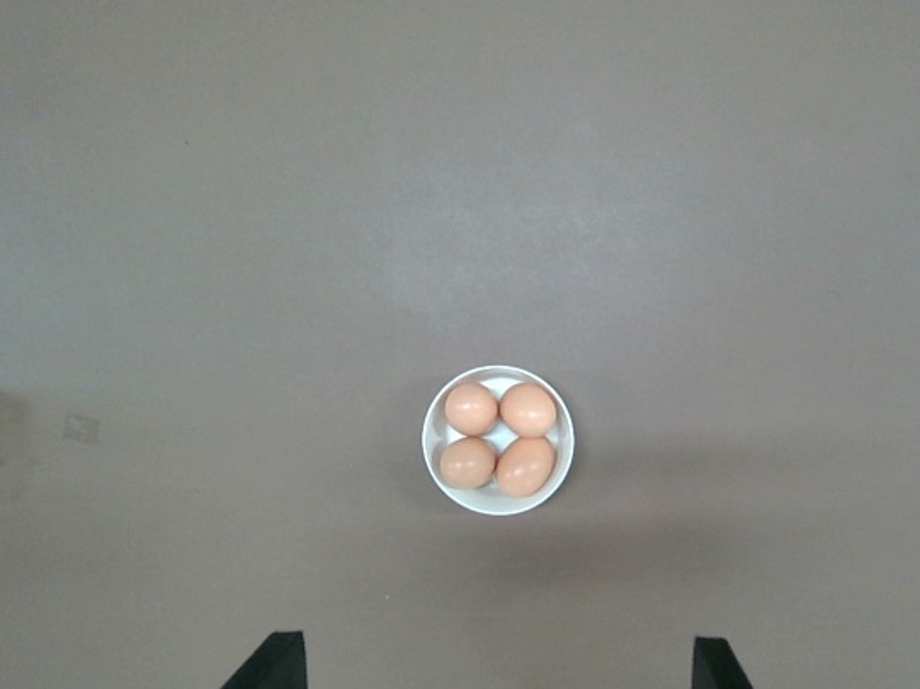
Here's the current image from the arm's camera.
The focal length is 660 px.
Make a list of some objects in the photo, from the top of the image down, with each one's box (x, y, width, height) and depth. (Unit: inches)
- white bowl: [422, 366, 153, 149], 21.1 in
- brown egg: [500, 383, 56, 54], 20.1 in
- brown egg: [444, 383, 54, 53], 20.0 in
- brown egg: [497, 437, 59, 61], 20.4 in
- brown egg: [439, 437, 58, 53], 20.3 in

